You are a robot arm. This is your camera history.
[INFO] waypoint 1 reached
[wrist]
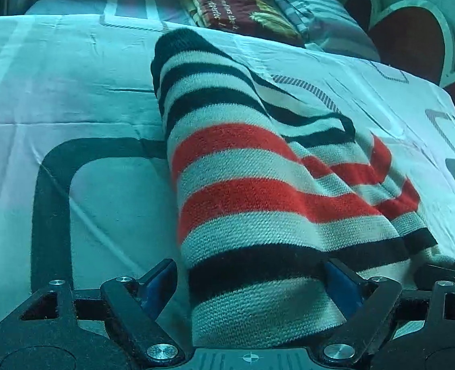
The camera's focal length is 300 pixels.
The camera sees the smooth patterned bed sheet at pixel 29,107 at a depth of 22.3cm.
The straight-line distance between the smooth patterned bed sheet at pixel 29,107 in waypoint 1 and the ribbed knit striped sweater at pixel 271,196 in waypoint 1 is 23.0cm.
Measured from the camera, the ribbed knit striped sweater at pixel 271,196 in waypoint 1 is 13.9cm away.
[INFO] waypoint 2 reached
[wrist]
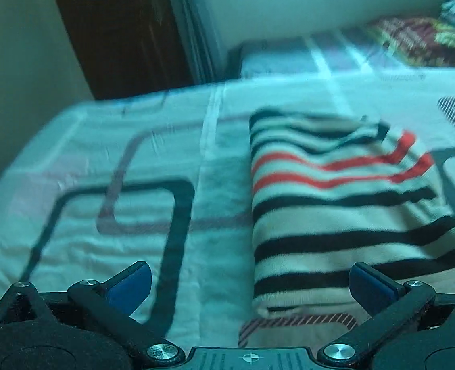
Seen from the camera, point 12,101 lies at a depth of 150.0cm.
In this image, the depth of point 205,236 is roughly 34.7cm.
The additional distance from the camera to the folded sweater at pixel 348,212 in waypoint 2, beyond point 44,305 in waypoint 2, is 18.4cm.
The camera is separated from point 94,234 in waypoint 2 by 38.8cm.
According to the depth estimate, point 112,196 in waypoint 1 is 19.6cm from the camera.
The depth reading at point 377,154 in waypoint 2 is 32.4cm.
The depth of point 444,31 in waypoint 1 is 116.2cm.
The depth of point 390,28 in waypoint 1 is 149.7cm.
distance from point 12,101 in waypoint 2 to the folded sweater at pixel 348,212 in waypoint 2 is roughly 200.8cm
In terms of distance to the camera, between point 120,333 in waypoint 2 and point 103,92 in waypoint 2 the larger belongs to point 103,92 in waypoint 2.
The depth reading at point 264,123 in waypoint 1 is 17.5cm.
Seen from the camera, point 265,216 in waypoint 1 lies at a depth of 13.0cm.
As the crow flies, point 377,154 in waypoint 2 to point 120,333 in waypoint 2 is 33.5cm.
